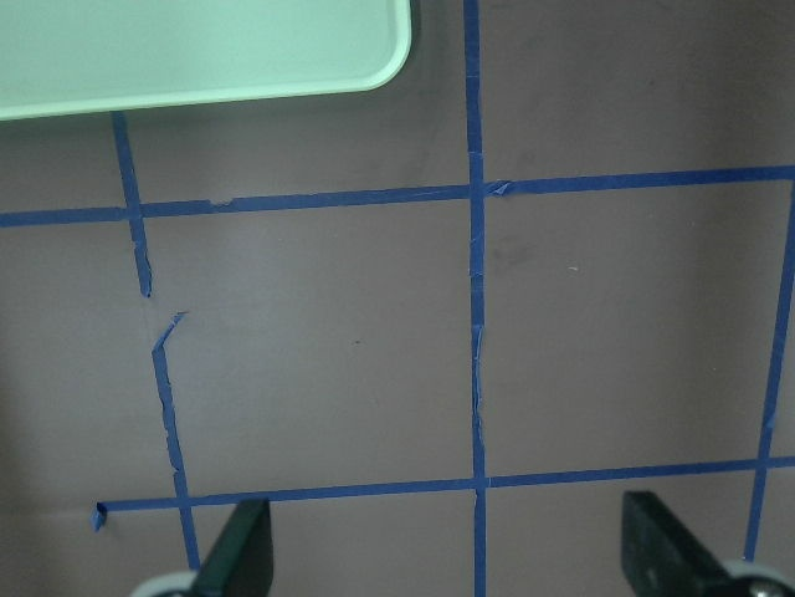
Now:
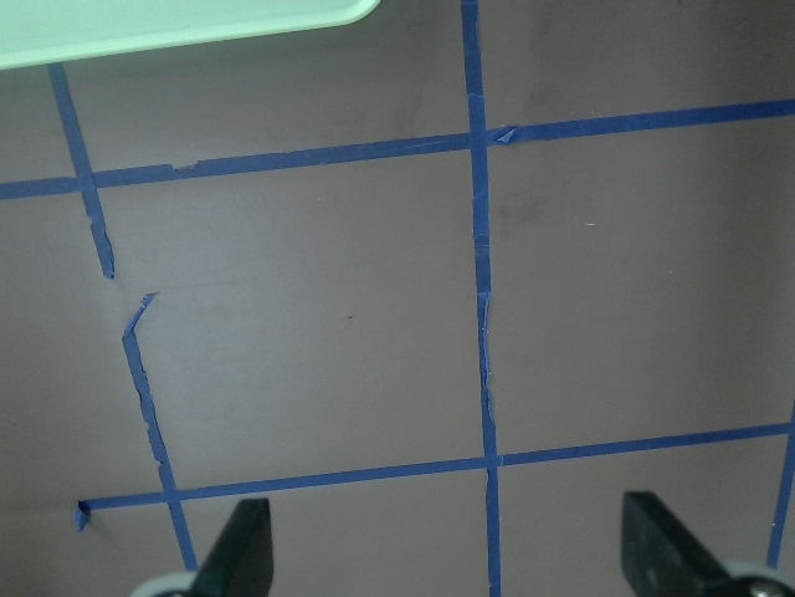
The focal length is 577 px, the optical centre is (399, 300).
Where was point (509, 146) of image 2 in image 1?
[503, 197]
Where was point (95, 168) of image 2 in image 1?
[143, 200]
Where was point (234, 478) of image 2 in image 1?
[242, 487]
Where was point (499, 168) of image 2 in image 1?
[494, 216]
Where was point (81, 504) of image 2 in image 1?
[99, 505]
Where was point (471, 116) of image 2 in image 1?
[471, 170]
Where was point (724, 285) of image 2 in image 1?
[693, 328]
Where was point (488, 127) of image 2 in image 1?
[486, 180]
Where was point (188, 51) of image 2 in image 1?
[231, 106]
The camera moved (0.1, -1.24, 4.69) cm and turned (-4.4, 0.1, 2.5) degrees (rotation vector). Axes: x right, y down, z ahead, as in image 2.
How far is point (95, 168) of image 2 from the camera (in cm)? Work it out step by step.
In image 1: (143, 200)
Lens distortion: small
Without the rotation = (143, 200) rotated by (4.4, -0.1, -2.5) degrees = (133, 165)
Disparity in x = 133 - 95 = 38 px
Pixels from centre = 133 - 399 = -266 px
Depth = (focal length · move right - pixels from centre · move ahead) / disparity = (577 · 0.1 - (-266) · 4.69) / 38 = (57.7 - (-1247.54)) / 38 = 1305.24 / 38 = 34.3 cm
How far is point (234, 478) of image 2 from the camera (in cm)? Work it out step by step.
In image 1: (242, 487)
Lens distortion: small
Without the rotation = (242, 487) rotated by (4.4, -0.1, -2.5) degrees = (252, 446)
Disparity in y = 446 - 478 = -32 px
Pixels from centre = 446 - 300 = 146 px
Depth = (focal length · move down - pixels from centre · move ahead) / disparity = (577 · (-1.24) - 146 · 4.69) / (-32) = (-715.48 - 684.74) / (-32) = -1400.22 / (-32) = 43.8 cm
